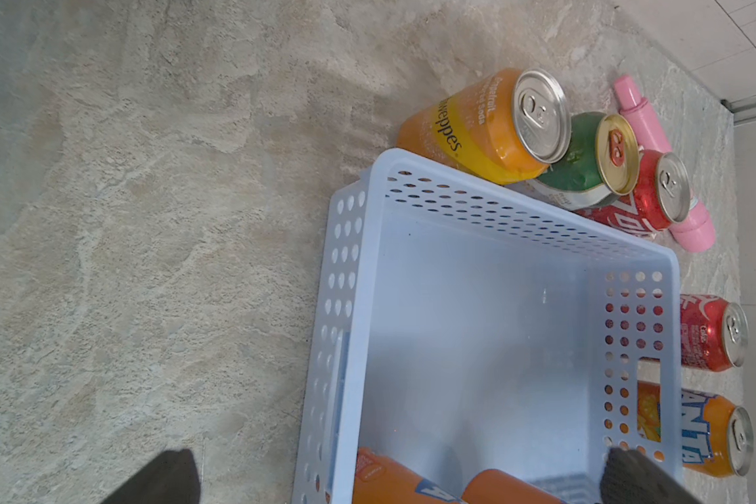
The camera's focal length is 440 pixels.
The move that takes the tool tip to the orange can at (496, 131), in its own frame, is 5.4 centimeters right, 1.4 centimeters up and 18.1 centimeters forward.
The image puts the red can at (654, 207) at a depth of 33.9 centimeters.
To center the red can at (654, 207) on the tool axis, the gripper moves 19.5 centimeters right and 6.1 centimeters down.
